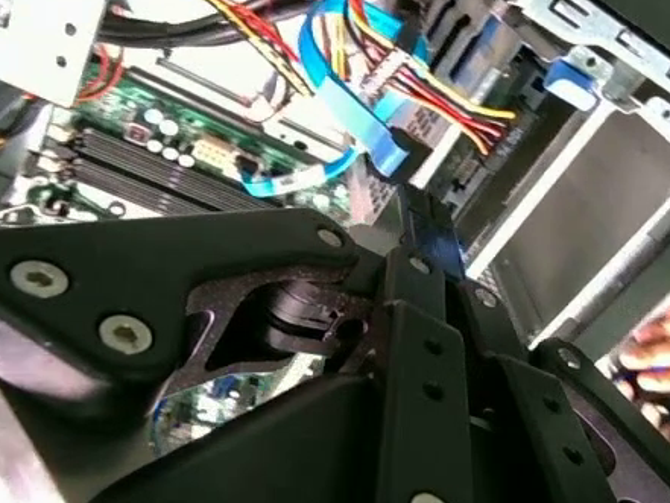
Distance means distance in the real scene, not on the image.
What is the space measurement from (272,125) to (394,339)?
0.283 metres

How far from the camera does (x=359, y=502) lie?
0.068 m

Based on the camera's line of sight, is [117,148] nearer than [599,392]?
No

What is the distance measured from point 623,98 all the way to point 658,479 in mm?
148

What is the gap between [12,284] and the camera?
0.071 m

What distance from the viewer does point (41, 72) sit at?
179 mm

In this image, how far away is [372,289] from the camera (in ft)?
0.387

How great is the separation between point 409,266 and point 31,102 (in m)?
0.279

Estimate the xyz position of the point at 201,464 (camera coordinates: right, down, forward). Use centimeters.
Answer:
(-1.5, 2.3, 6.7)

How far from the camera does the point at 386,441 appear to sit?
7.1cm

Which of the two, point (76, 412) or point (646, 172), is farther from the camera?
point (646, 172)

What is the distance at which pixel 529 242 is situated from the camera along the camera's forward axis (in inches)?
12.46

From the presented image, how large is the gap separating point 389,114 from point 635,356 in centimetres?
31.5

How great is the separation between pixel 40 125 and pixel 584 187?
0.294m

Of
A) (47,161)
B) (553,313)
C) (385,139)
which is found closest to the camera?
(385,139)

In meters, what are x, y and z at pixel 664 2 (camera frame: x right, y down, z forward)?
(0.093, -0.070, 0.164)

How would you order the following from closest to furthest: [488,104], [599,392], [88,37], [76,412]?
[76,412], [599,392], [88,37], [488,104]

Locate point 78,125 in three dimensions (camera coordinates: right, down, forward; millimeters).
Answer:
(-139, -68, 336)

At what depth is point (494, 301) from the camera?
0.420ft

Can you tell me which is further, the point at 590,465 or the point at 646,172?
the point at 646,172

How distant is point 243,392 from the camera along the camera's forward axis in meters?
0.466

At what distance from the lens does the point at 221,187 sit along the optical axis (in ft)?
1.182

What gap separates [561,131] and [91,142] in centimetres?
25.2
